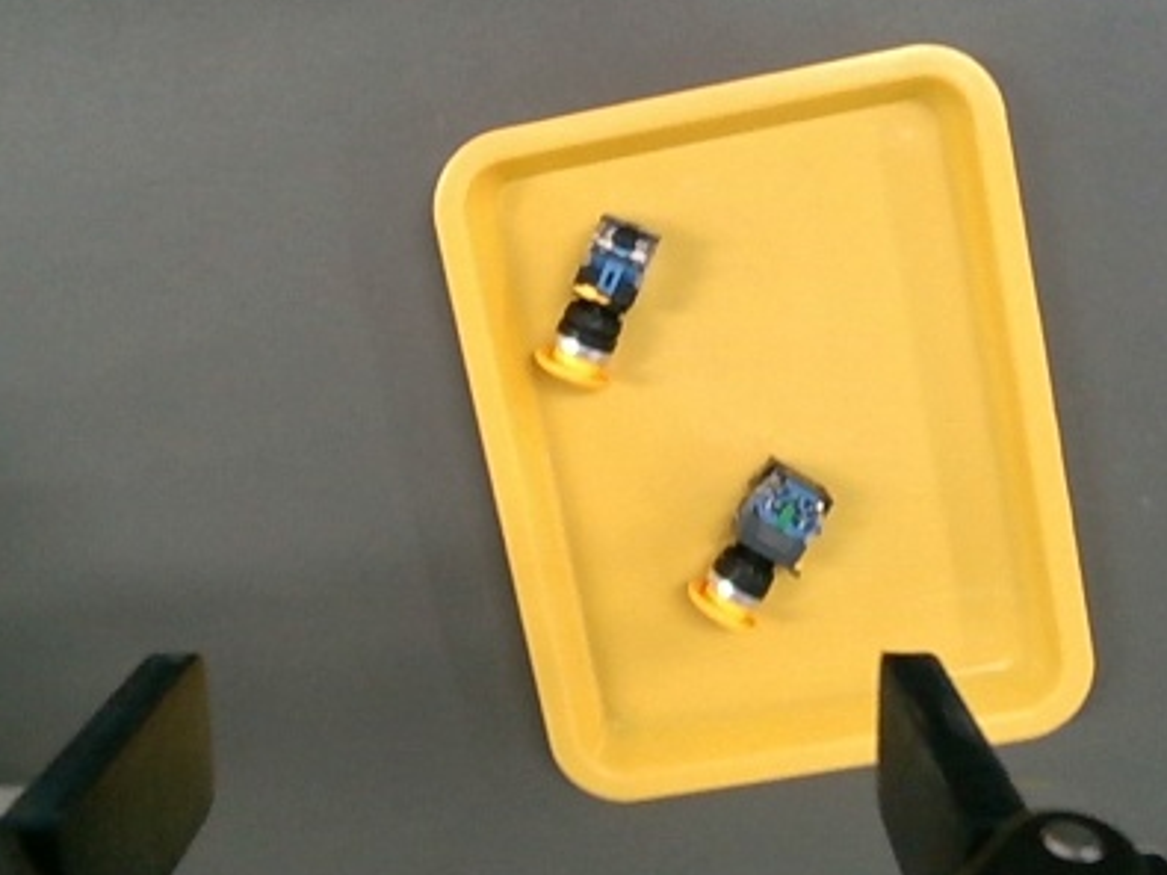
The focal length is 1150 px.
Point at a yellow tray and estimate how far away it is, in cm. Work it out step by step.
Position in the image: (834, 317)
Edges: (707, 86), (820, 769)
Span in the image = sqrt((820 - 707)**2 + (769 - 86)**2) = 692 px
Real span ~ 33.6 cm
Depth = focal length * real span / span in the image = 1150 * 33.6 / 692 = 55.8 cm
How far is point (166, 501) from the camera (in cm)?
59.9
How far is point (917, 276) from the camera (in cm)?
55.5
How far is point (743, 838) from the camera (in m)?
0.598
